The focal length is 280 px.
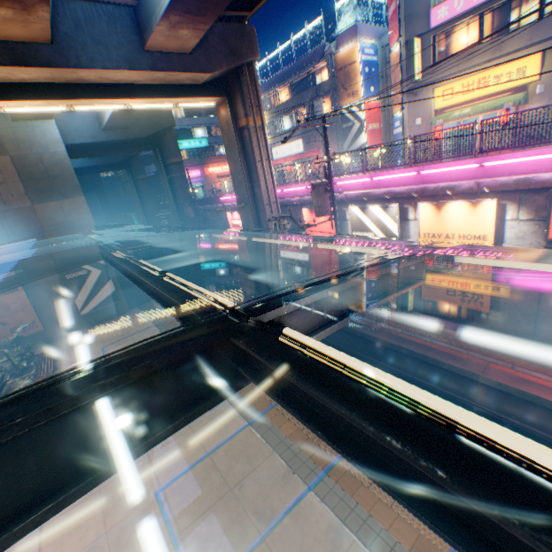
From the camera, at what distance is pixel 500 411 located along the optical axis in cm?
974

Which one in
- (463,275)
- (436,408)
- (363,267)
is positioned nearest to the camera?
(436,408)

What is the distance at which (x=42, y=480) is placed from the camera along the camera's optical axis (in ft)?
4.15

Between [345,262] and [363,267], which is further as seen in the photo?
[345,262]

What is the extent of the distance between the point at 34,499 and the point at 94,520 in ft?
31.2

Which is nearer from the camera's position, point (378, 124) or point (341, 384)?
point (341, 384)

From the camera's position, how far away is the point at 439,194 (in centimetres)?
1148

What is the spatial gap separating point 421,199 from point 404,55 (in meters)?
15.3

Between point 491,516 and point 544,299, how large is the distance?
13098mm

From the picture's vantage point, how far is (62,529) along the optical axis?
7697 mm

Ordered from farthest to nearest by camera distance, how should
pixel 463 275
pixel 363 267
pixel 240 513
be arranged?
pixel 463 275, pixel 240 513, pixel 363 267

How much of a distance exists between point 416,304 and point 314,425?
1465 cm

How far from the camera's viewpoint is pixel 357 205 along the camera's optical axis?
14851 millimetres

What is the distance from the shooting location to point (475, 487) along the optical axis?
745 millimetres

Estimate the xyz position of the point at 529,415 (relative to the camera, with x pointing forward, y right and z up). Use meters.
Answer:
(9.17, 8.12, -4.46)

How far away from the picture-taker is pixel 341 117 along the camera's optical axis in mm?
28624

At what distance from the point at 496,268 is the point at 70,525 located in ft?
53.1

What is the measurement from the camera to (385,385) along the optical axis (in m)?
1.25

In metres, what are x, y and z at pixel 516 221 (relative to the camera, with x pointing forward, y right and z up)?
(10.04, 8.44, 1.90)

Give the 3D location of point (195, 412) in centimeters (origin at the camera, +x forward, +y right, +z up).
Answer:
(161, -46, -77)

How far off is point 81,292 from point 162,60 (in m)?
15.6

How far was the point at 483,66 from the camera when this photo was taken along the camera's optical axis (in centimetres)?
1737

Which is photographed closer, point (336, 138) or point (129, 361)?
point (129, 361)
